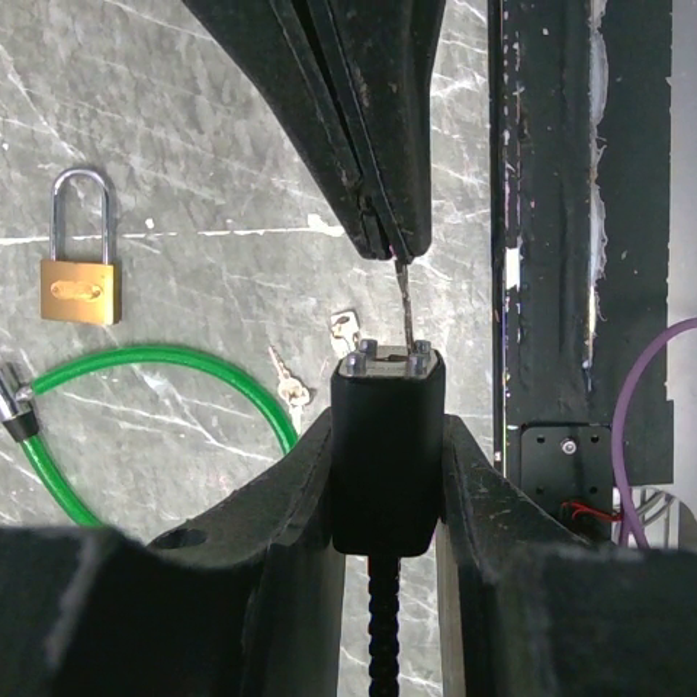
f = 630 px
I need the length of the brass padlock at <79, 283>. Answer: Roughly 0.115 metres
